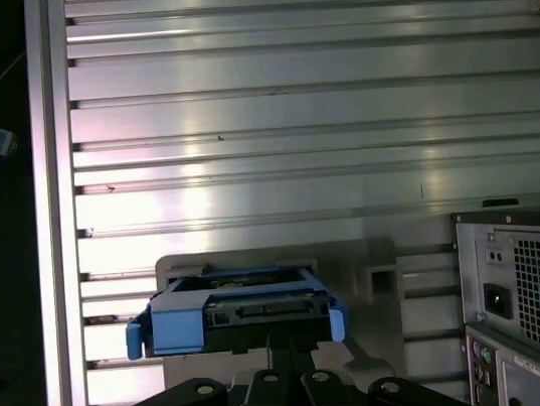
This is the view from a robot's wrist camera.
[request] Looking at this photo, is the disk at pixel <240, 303> farther from the camera than the surface at <166, 191>?
[reply] No.
[request] Is the case at pixel <527, 314> in excess of 200 millimeters from the lens?
[reply] Yes.
[request] The surface at <133, 174> is further than the surface at <190, 295> by how much?
[reply] 125 millimeters.
[request] For the log: distance between the case at pixel <527, 314> and the disk at pixel <240, 303>?
[reply] 222 millimeters.
[request] What depth would a depth sensor at the camera report for the surface at <510, 340>?
[reply] 313 millimeters.
[request] how far between the surface at <122, 158> and the surface at <510, 340>
[reply] 360 millimeters.
